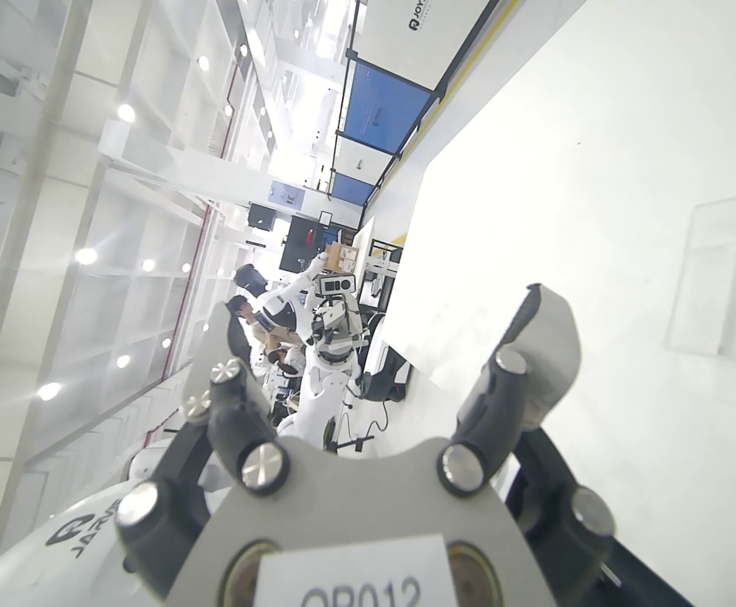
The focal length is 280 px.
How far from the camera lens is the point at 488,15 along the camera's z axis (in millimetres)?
2094

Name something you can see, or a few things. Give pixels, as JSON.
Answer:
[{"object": "clear plastic sheet", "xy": [702, 276]}]

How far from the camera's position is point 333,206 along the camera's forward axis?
16.417 feet

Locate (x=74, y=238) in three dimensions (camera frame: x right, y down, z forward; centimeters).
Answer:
(-394.2, -64.7, 334.0)

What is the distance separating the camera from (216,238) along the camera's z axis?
5479 mm

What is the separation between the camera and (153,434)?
4.68m

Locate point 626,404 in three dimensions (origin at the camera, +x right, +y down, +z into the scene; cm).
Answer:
(19.9, 9.2, 20.4)

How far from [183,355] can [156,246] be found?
233.5 cm

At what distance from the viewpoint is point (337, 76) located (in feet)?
17.29

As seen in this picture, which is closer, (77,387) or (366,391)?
(366,391)

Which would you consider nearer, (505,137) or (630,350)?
(630,350)

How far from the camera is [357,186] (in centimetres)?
532.3

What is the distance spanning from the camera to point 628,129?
26.1 centimetres

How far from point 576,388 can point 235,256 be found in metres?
6.40

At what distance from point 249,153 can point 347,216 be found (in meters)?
2.55

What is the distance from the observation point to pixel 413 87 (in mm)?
2863

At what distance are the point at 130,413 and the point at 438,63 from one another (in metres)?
6.63
